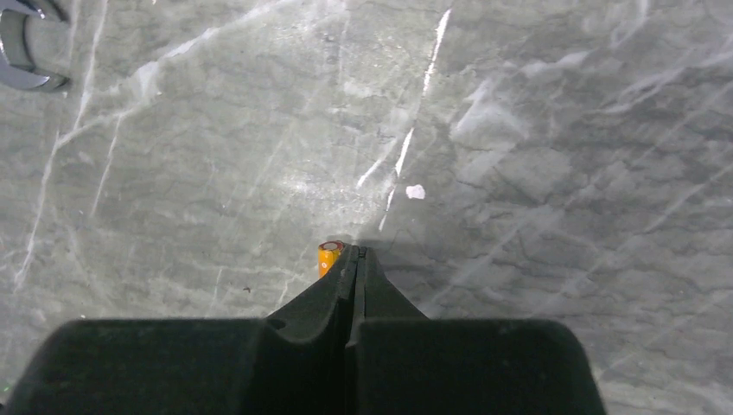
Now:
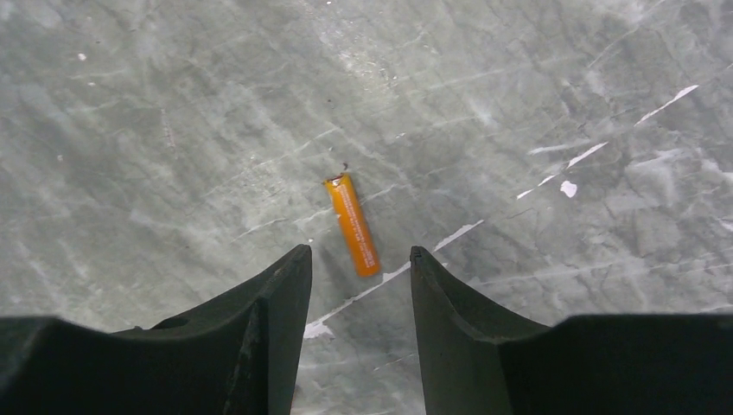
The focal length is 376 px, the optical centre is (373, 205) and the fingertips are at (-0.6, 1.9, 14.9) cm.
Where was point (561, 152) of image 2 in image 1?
[381, 167]
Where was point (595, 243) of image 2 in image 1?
[483, 221]
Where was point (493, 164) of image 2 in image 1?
[338, 218]
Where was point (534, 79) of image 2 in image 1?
[309, 128]
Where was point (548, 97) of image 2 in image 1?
[332, 133]
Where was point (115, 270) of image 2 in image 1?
out of view
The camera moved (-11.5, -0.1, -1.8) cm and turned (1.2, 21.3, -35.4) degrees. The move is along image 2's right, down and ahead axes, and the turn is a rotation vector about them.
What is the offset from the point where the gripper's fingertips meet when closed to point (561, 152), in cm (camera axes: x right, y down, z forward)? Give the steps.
Match in image 1: (381, 167)
Lens distortion: small
With the camera's turn undone = (381, 167) rotated by (-1.2, -21.3, 35.4) degrees = (265, 141)
Disparity in x = 265 - 561 = -296 px
Pixels from centre = 265 - 373 = -108 px
Depth = (focal length * move right - pixels from centre * move ahead) / disparity = (376 * (-11.5) - (-108) * (-1.8)) / (-296) = (-4324 - 194.4) / (-296) = -4518.4 / (-296) = 15.3 cm
Right of the camera = (x - centre x) * depth / focal length = (561 - 373) * 15.3 / 376 = 7.7 cm
Down from the camera = (y - centre y) * depth / focal length = (152 - 205) * 15.3 / 376 = -2.2 cm
Offset = (right, down, depth) - fingertips = (7.7, -2.2, 15.3) - (-0.6, 1.9, 14.9) = (8.3, -4.1, 0.4) cm
If I closed now, would that point be between the fingertips? no
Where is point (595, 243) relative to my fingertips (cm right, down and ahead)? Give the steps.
Match in image 1: (483, 221)
Lens distortion: small
With the camera's turn undone = (483, 221) rotated by (-1.2, -21.3, 35.4) degrees = (318, 246)
Disparity in x = 318 - 595 = -277 px
Pixels from centre = 318 - 373 = -55 px
Depth = (focal length * move right - pixels from centre * move ahead) / disparity = (376 * (-11.5) - (-55) * (-1.8)) / (-277) = (-4324 - 99) / (-277) = -4423 / (-277) = 16.0 cm
Right of the camera = (x - centre x) * depth / focal length = (595 - 373) * 16.0 / 376 = 9.4 cm
Down from the camera = (y - centre y) * depth / focal length = (243 - 205) * 16.0 / 376 = 1.6 cm
Offset = (right, down, depth) - fingertips = (9.4, 1.6, 16.0) - (-0.6, 1.9, 14.9) = (10.0, -0.3, 1.1) cm
If I closed now, would that point be between the fingertips? no
